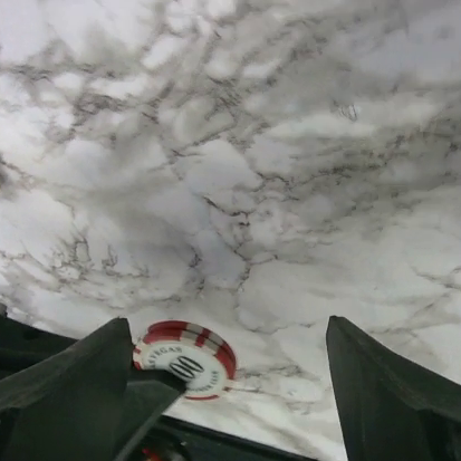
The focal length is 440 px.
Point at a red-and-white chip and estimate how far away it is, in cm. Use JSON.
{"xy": [183, 348], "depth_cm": 15.9}
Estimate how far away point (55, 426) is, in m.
0.09
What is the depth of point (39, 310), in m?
0.46
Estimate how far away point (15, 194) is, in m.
0.33
